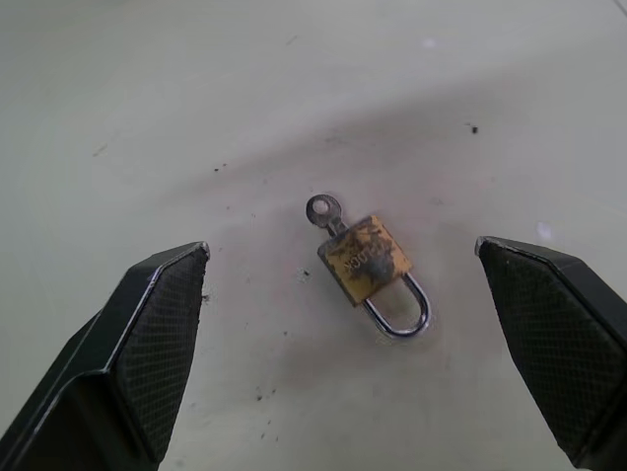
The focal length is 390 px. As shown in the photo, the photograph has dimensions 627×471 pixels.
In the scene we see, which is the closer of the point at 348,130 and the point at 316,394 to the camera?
the point at 316,394

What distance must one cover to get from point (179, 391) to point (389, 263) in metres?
0.073

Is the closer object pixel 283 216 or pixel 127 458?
pixel 127 458

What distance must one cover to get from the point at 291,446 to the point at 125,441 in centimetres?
6.0

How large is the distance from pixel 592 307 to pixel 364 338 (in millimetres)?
70

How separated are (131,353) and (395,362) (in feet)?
0.274

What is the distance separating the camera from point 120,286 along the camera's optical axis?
0.230ft

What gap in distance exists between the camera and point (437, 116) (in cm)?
15.9

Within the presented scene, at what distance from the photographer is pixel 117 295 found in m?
0.068

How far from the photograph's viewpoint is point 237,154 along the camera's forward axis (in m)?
0.153

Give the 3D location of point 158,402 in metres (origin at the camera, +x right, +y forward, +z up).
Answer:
(-0.028, 0.068, -0.030)

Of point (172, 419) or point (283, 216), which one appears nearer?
point (172, 419)

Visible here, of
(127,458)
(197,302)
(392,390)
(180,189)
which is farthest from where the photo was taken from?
(180,189)

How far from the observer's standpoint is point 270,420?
11.4 cm

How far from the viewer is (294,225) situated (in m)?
0.140

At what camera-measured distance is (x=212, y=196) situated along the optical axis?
0.146m

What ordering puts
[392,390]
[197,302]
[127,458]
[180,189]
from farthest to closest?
[180,189]
[392,390]
[197,302]
[127,458]

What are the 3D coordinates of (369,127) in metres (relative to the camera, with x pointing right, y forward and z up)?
(0.022, 0.157, 0.043)

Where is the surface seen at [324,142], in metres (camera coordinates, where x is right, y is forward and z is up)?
(0.004, 0.155, 0.037)

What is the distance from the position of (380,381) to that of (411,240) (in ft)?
0.159

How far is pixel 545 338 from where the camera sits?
7.4cm

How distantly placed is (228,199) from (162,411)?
0.088m

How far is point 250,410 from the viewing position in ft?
0.375
